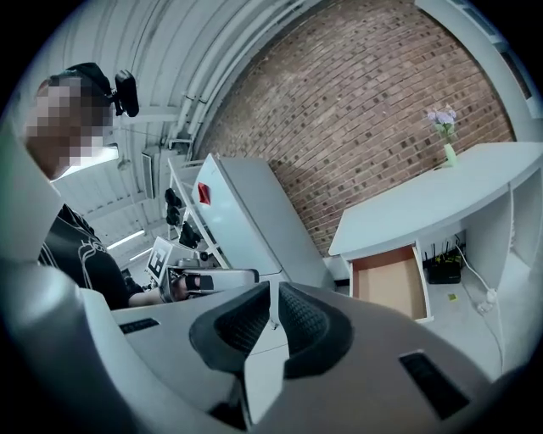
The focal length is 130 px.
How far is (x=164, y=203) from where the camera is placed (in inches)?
122.55

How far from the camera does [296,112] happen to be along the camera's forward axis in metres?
0.923

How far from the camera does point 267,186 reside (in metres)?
1.057

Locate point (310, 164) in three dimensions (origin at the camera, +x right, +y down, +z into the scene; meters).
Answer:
(0.333, -0.466, 1.038)

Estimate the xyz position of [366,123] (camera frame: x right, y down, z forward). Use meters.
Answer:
(0.686, -0.692, 0.684)

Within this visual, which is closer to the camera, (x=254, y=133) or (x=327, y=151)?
(x=327, y=151)

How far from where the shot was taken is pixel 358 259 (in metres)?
0.526

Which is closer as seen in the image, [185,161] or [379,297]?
[379,297]

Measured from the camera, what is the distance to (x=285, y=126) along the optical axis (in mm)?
1025

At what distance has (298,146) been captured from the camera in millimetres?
1038

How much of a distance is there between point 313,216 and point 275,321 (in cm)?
113.9

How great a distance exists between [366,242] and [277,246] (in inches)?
21.64

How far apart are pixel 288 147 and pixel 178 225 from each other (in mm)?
1758

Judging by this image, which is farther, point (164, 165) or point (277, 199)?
point (164, 165)

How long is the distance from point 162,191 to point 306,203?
2.946 m

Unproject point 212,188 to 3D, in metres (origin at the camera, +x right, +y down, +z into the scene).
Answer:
(-0.420, -0.202, 0.834)

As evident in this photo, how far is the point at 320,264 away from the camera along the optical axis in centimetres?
118.8

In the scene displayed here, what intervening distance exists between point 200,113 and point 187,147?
76.4cm

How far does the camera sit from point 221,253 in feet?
3.746

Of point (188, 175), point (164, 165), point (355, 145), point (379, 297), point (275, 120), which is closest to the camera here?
point (379, 297)

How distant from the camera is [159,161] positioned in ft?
5.153

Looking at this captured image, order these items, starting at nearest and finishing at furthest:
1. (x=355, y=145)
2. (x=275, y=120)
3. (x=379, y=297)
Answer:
(x=379, y=297)
(x=355, y=145)
(x=275, y=120)

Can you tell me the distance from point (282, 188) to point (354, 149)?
0.706m
